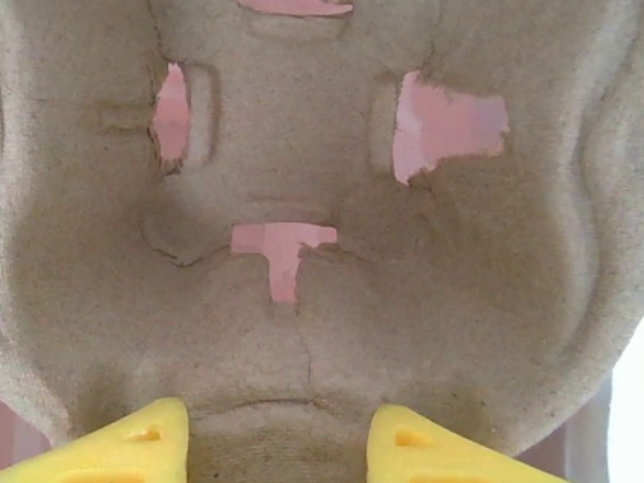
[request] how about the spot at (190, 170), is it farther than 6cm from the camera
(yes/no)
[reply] Yes
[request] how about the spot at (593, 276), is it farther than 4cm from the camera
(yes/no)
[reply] Yes
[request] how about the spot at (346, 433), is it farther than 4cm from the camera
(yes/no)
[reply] Yes
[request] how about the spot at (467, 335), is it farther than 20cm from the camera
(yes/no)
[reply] No
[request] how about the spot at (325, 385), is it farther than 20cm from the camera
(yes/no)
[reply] No
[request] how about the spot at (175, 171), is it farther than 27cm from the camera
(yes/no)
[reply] No
